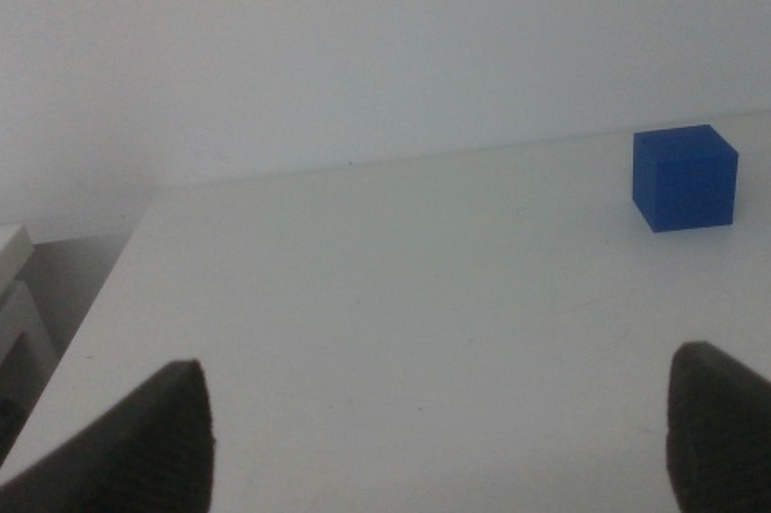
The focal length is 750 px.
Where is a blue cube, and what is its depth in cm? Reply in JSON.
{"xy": [685, 158], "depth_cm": 47.0}
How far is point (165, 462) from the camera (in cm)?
9.9
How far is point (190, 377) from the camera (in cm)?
10.9
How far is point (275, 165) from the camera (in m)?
0.661
